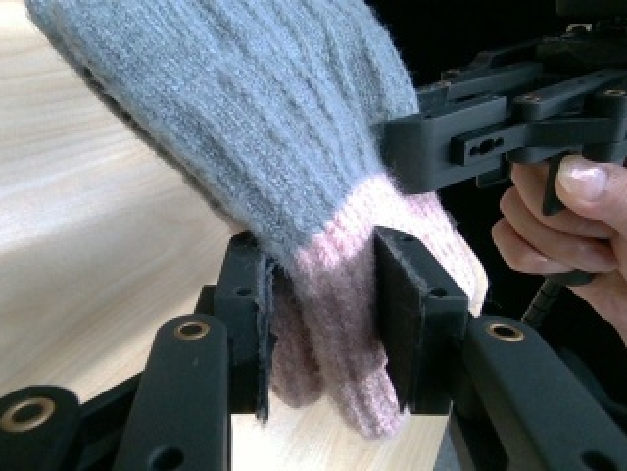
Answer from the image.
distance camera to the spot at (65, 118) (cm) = 22.6
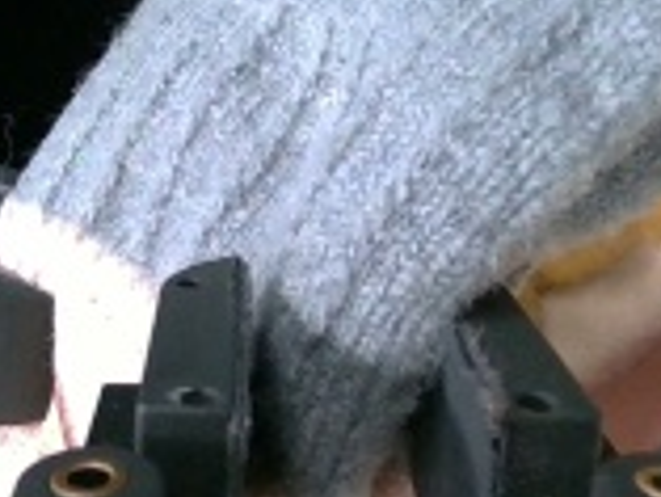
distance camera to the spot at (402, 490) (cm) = 10.2
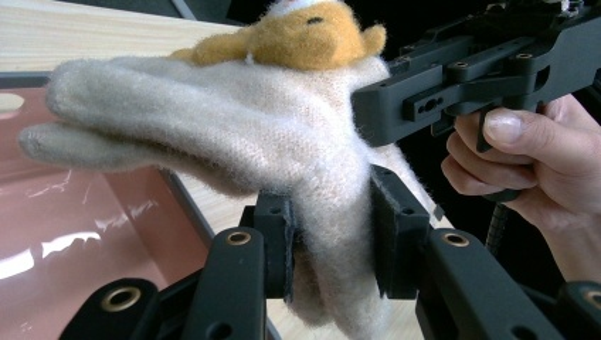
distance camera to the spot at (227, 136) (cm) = 8.2
